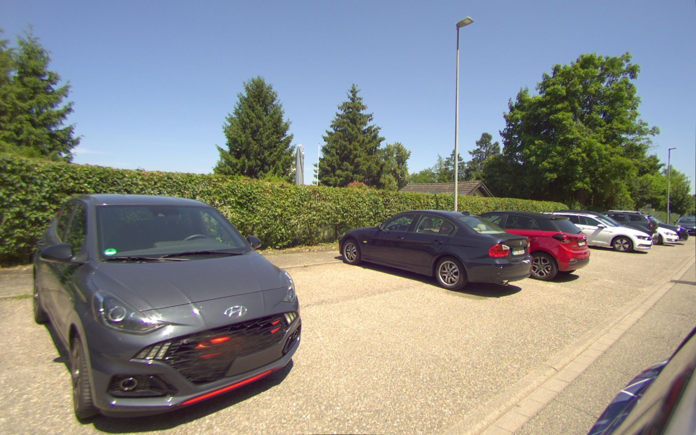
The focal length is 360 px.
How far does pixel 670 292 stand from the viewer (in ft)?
24.3

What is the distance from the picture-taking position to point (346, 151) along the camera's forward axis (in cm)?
3069

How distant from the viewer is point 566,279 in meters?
8.18

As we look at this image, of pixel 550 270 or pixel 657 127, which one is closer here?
pixel 550 270

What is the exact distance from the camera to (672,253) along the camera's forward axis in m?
14.5

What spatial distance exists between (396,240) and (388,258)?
18.1 inches

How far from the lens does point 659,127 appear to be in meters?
27.1

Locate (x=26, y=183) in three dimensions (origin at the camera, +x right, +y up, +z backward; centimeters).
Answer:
(-559, 51, -635)

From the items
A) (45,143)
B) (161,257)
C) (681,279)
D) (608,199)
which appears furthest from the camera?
(608,199)

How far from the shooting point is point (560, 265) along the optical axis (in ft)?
25.8

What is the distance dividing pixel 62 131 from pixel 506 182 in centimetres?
3601

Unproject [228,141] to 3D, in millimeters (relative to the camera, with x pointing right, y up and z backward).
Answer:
(-10195, 6071, -31810)

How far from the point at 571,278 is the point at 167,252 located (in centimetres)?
869

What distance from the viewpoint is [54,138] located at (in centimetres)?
2044

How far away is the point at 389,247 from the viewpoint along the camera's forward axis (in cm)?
774

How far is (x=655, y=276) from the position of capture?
9184mm

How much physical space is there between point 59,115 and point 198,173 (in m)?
17.6

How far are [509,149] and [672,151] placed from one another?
16.9m

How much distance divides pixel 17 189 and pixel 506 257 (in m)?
8.55

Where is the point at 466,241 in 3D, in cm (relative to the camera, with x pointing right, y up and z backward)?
(224, -49, -655)

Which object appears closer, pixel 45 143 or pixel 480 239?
pixel 480 239

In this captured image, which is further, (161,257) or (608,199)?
(608,199)

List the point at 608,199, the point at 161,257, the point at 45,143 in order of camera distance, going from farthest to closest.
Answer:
the point at 608,199 > the point at 45,143 > the point at 161,257
